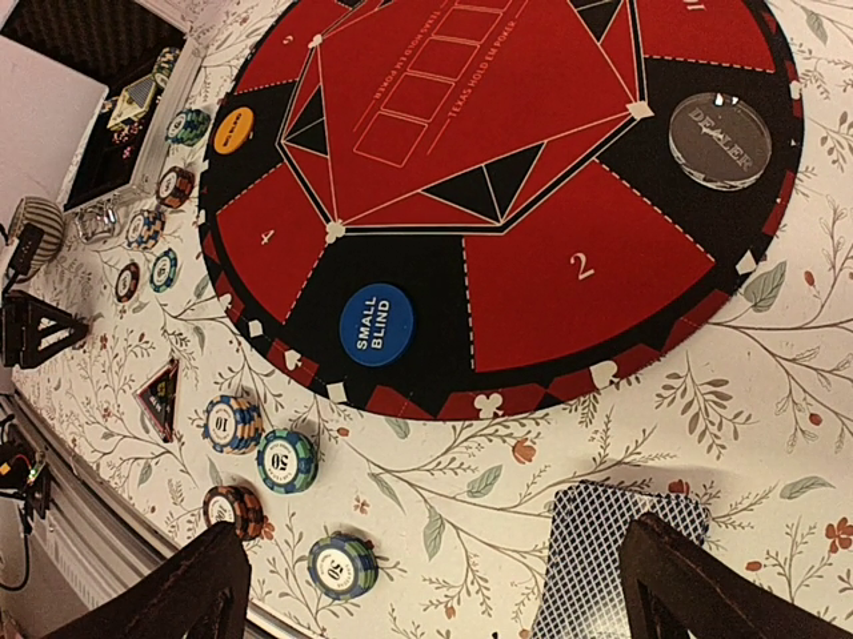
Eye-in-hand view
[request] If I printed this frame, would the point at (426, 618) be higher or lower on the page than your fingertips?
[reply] lower
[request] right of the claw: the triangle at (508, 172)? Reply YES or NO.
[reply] YES
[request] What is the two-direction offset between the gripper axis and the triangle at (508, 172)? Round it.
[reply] right by 0.05 metres / up by 0.06 metres
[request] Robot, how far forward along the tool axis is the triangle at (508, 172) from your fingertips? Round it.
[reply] 0.20 metres
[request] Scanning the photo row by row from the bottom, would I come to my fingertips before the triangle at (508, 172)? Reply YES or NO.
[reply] YES
